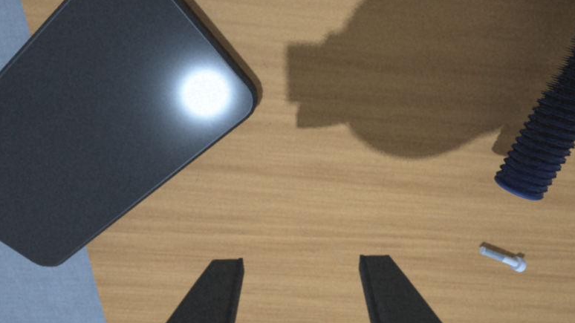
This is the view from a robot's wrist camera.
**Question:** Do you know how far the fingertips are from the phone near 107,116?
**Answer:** ~10.3 cm.

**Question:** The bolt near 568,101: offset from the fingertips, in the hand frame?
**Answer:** Right by 9.3 cm, up by 3.5 cm and forward by 3.8 cm.

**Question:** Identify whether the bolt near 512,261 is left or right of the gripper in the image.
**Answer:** Right.

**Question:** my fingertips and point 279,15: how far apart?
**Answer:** ~9.3 cm.

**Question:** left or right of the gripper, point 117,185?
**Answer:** Left.

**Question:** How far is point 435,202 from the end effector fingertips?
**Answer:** ~10.0 cm.

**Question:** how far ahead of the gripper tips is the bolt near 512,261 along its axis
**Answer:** ~6.3 cm.

